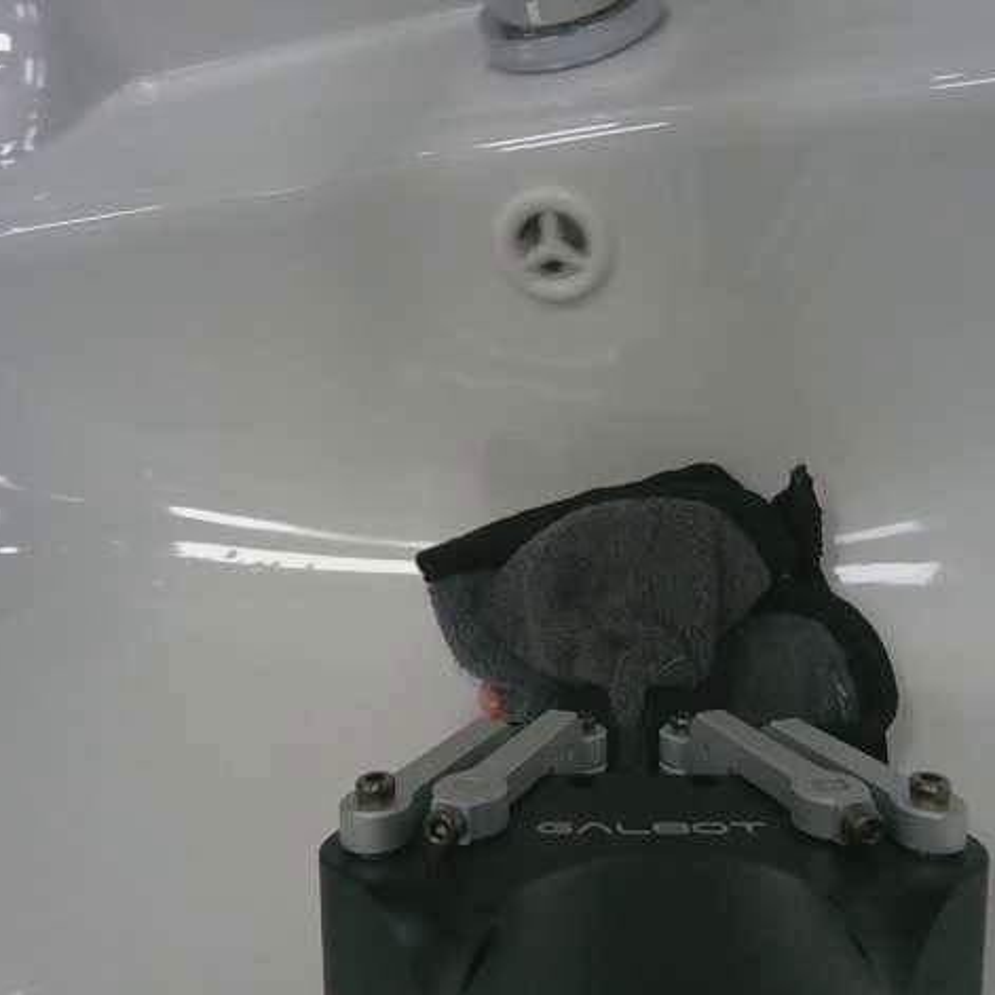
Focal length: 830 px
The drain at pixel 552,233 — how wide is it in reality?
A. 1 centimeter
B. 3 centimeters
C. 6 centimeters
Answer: B.
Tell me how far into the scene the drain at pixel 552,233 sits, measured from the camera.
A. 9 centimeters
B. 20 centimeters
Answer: B.
